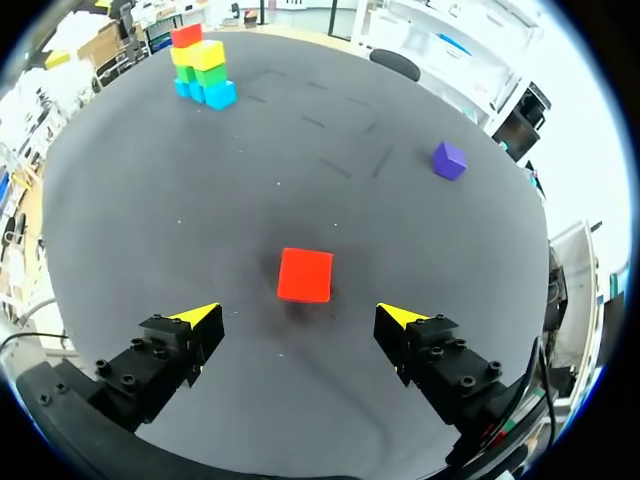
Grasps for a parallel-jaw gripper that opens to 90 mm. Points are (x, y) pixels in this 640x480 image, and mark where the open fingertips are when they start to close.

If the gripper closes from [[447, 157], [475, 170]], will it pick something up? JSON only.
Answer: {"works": false, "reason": "finger_hits_object"}

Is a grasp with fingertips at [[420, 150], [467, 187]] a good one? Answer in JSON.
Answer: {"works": true}

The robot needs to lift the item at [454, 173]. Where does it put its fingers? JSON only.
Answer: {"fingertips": [[425, 151], [463, 180]]}

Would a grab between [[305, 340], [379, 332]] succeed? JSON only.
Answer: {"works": false, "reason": "misses"}

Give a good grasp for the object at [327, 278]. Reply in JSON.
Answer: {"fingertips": [[264, 279], [340, 283]]}

